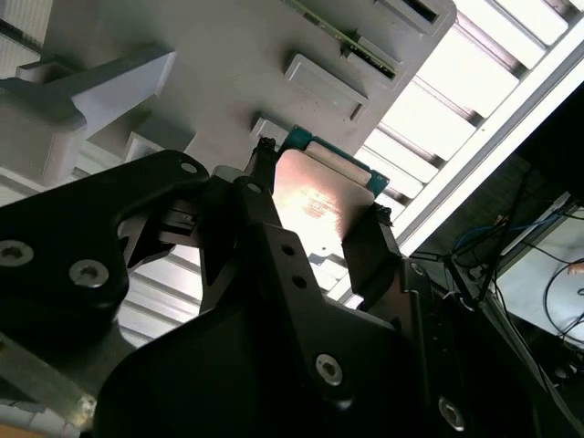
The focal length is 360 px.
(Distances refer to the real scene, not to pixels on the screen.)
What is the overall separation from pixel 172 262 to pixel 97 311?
0.289 m

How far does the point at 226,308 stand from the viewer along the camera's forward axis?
0.075 meters

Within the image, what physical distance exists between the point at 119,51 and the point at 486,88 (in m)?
0.250

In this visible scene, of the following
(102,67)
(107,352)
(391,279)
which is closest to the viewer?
(107,352)

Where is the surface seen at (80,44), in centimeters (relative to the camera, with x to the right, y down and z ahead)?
(-13.7, -11.3, 23.4)

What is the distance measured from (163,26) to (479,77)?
0.696ft

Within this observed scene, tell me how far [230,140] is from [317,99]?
0.227 ft

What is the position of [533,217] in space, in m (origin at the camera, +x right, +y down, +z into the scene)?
(0.697, 0.001, 1.029)

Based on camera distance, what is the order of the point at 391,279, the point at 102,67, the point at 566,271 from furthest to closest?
1. the point at 566,271
2. the point at 102,67
3. the point at 391,279

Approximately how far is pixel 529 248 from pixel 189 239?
1334 millimetres

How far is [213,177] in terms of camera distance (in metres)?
0.114

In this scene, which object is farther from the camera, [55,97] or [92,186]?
[55,97]

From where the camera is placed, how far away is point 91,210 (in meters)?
0.077

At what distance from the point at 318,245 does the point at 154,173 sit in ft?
0.260

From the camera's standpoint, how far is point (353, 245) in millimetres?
149

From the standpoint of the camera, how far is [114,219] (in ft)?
0.256

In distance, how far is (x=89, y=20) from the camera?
22.7 centimetres

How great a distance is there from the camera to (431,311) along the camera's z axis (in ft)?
0.311

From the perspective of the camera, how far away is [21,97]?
0.118 metres

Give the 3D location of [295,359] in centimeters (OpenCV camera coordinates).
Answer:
(0.1, 2.4, 6.2)

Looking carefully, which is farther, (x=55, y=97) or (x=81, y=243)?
(x=55, y=97)

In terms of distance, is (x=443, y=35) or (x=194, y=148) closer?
(x=443, y=35)

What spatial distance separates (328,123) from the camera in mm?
257
